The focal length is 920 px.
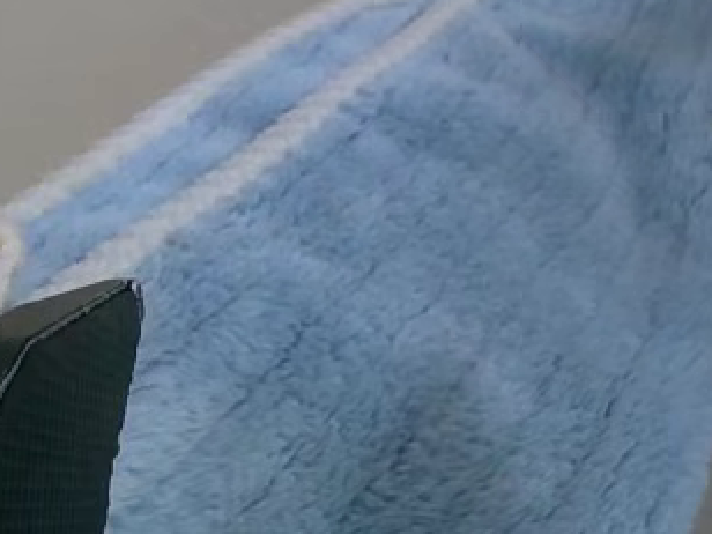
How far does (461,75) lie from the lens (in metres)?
0.20

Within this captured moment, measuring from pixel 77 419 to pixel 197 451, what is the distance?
39 millimetres

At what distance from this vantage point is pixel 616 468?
5.62 inches

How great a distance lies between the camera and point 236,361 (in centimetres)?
13.3

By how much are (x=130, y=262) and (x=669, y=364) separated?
9.6cm

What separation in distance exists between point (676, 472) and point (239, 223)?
81 millimetres

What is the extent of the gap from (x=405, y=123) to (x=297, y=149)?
2.8 cm

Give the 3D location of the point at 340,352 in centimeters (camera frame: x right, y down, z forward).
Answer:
(-0.2, 1.3, 14.0)

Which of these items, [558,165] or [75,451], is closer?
[75,451]

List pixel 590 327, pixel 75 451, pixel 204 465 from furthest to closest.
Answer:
pixel 590 327 → pixel 204 465 → pixel 75 451

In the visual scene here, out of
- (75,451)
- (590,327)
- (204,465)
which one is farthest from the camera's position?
(590,327)

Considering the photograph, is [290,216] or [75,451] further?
[290,216]

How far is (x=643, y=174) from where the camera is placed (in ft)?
0.66

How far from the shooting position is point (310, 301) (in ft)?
0.47

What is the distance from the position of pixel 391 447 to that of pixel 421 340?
2.0 centimetres

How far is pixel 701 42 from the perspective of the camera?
0.24 m

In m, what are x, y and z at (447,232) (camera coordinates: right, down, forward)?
(0.017, -0.006, 0.167)

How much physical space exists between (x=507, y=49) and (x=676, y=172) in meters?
0.05

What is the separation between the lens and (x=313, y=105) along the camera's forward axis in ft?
0.58

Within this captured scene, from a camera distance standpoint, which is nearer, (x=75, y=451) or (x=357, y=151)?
(x=75, y=451)

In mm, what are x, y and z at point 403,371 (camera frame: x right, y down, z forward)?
(7, 16, 141)

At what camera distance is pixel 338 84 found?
0.19 m

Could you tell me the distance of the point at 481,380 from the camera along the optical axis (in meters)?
0.15
